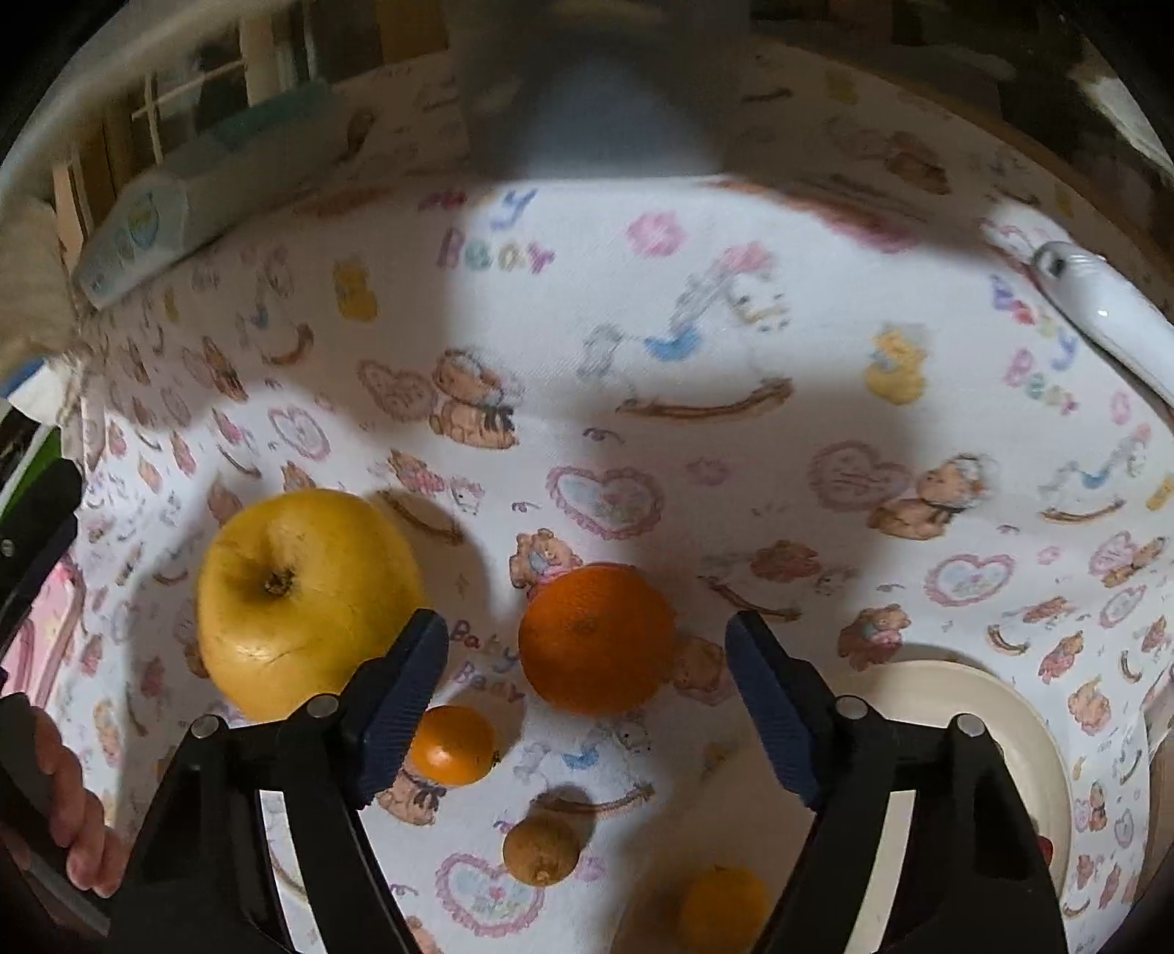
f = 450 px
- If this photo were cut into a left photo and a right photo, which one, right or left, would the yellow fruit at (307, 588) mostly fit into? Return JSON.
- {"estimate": "left"}
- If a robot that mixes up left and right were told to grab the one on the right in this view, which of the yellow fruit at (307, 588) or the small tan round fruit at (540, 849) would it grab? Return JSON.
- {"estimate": "the yellow fruit"}
